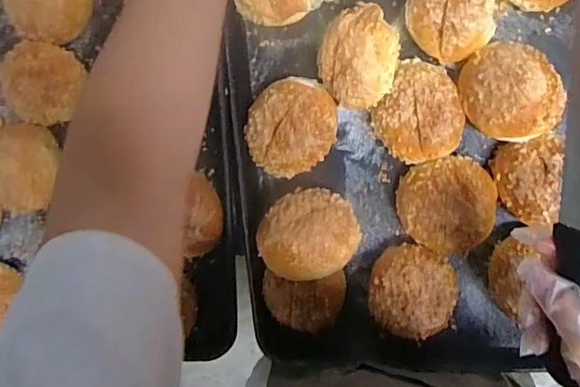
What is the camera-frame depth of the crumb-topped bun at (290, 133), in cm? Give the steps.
Opposite edges: (290, 77), (290, 178)
True size parallel to the image plane ≈ 10.5 cm
Size in pixels = 178 - 77 = 101 px
Focal length ≈ 480 px
Depth = focal length * true size / size in pixels = 480 * 10.5 / 101 = 49.9 cm
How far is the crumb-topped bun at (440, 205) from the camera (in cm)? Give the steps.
Opposite edges: (395, 205), (497, 205)
True size parallel to the image plane ≈ 10.1 cm
Size in pixels = 497 - 395 = 102 px
Depth = focal length * true size / size in pixels = 480 * 10.1 / 102 = 47.5 cm
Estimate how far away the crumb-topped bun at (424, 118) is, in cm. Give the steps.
Opposite edges: (416, 58), (416, 164)
True size parallel to the image plane ≈ 10.5 cm
Size in pixels = 164 - 58 = 106 px
Depth = focal length * true size / size in pixels = 480 * 10.5 / 106 = 47.5 cm
